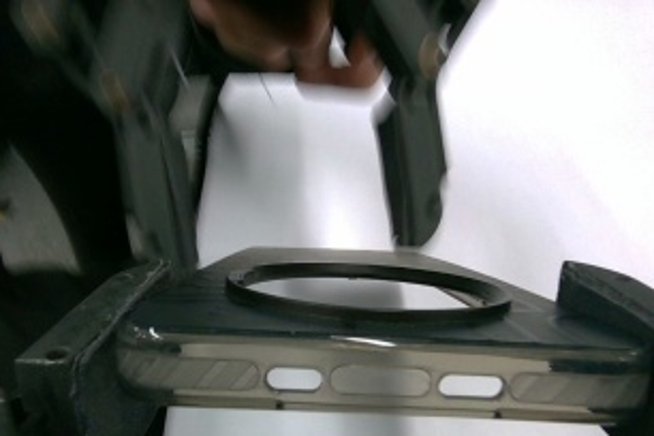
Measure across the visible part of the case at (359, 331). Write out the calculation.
Actual size ≈ 7.9 cm
Endpoints: (125, 322), (640, 343)
Size in pixels = √((640 - 125)² + (343 - 322)²) = 515 px
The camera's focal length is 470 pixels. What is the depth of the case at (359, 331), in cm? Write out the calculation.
Distance = focal length × actual size / size in pixels = 470 × 7.9 / 515 = 7.2 cm
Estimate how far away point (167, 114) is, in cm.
11.1
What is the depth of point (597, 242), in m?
0.251
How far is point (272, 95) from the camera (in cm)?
35.8
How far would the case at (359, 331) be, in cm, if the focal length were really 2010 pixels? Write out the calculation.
Distance = focal length × actual size / size in pixels = 2010 × 7.9 / 515 = 30.8 cm
